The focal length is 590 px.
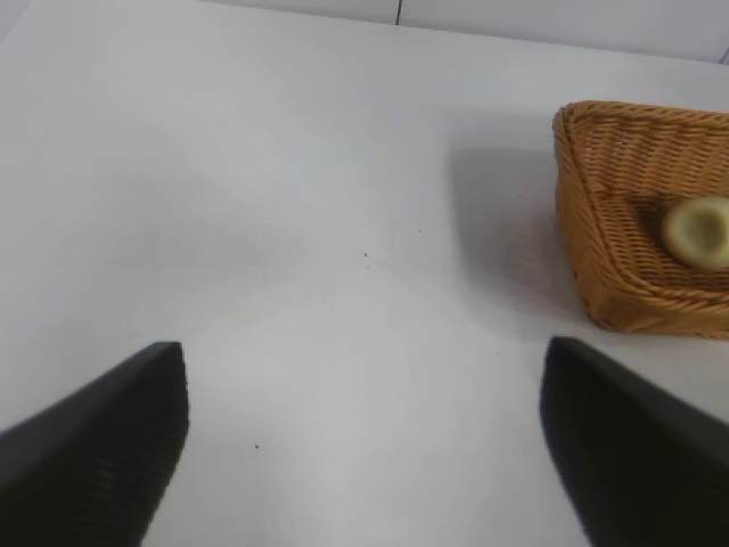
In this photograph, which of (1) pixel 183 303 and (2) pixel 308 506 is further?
(1) pixel 183 303

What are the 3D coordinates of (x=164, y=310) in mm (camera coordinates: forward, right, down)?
(415, -145, 37)

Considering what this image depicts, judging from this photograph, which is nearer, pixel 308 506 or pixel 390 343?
pixel 308 506

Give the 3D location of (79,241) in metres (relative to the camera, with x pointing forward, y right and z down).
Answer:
(0.441, -0.217, -0.012)

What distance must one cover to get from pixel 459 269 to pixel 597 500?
1.203 ft

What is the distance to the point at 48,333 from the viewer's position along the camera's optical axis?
39.6cm

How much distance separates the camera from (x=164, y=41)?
0.604 m

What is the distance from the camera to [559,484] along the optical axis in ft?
1.230

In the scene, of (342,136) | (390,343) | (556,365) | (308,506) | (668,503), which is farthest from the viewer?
(342,136)

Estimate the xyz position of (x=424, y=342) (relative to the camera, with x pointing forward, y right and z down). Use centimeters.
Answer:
(42.2, 3.7, 6.0)

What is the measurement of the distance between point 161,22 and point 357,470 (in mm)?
504

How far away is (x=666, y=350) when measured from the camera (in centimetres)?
43.7

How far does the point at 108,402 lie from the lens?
9.2 cm

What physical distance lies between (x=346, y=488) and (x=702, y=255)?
1.028ft

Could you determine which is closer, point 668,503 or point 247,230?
point 668,503

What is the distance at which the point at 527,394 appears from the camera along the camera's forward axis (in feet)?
1.341

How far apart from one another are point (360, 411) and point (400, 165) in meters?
0.237

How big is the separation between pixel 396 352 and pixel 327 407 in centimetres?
6.3

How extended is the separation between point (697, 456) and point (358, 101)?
542 millimetres

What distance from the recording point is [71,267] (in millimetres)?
427

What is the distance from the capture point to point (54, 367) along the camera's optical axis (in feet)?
1.258

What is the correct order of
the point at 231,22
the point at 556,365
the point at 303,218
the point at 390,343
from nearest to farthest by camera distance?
the point at 556,365 < the point at 390,343 < the point at 303,218 < the point at 231,22

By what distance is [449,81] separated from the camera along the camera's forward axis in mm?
623
